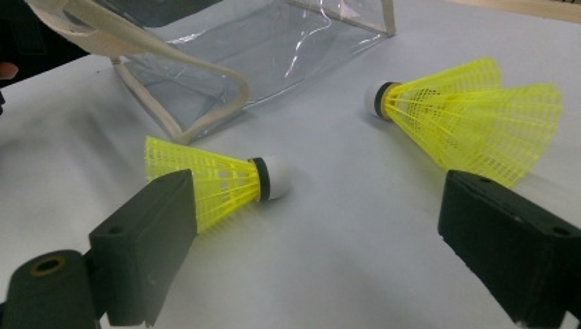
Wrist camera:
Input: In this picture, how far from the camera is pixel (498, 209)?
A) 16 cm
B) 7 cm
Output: B
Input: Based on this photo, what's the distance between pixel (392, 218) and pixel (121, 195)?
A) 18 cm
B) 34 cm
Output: A
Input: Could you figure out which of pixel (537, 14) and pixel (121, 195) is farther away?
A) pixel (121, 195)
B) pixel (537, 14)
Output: B
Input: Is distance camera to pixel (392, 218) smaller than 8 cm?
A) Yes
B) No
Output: B
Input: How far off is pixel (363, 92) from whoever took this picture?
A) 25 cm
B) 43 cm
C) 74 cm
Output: A
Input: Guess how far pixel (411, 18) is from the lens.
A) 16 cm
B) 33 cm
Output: B
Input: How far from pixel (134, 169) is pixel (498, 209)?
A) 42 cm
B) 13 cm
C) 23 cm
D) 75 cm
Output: C
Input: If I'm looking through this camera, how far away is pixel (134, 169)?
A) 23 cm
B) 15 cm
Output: A
